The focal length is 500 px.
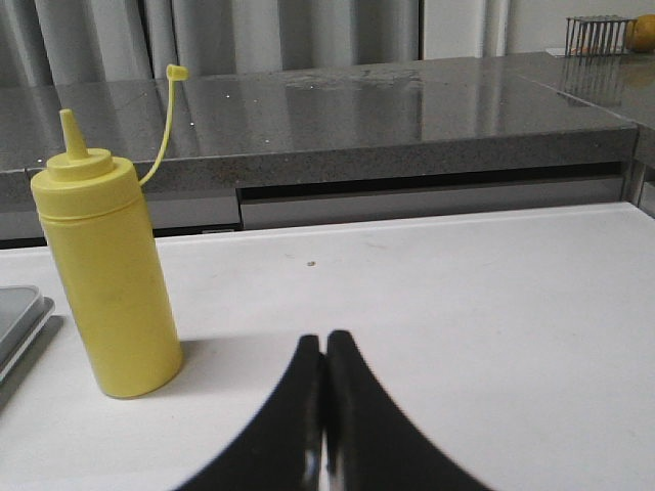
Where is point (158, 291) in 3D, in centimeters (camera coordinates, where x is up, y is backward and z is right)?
(-4.0, -35.2, -11.6)

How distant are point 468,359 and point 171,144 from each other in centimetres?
42.6

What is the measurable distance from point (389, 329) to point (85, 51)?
41.16 inches

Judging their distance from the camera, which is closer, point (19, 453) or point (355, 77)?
point (19, 453)

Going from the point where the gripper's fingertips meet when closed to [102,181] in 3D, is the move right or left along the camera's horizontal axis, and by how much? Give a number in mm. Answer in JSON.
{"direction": "left", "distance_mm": 137}

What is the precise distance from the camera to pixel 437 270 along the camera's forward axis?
1.622 ft

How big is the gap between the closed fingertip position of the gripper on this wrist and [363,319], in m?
0.319

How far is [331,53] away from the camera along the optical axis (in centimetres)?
115.3

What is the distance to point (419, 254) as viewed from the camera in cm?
52.6

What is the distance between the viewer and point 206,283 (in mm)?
502

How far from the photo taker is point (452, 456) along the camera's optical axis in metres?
0.303

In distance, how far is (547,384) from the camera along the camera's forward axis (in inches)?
13.78

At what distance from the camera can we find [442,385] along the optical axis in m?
0.355

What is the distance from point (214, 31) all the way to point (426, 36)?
464 millimetres

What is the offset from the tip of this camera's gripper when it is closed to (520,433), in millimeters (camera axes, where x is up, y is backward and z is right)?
(-91, -198, 118)

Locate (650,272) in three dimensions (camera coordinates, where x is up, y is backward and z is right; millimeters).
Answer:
(-36, -465, 298)

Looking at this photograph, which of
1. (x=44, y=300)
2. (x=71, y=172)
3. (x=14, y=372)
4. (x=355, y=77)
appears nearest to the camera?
(x=71, y=172)

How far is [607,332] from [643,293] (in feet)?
0.246

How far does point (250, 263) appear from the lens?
53.3cm

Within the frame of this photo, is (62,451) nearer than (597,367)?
Yes

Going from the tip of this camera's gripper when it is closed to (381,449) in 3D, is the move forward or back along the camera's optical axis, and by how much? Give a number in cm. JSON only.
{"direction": "back", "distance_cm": 4.7}

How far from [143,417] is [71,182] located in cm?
16.5

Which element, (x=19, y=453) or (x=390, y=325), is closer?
(x=19, y=453)

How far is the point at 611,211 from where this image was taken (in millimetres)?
584

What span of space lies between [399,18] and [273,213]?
69.3cm

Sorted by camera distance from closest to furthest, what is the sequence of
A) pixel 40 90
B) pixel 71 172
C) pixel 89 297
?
1. pixel 71 172
2. pixel 89 297
3. pixel 40 90

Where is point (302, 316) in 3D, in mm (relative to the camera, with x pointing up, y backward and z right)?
(-73, -441, -19)
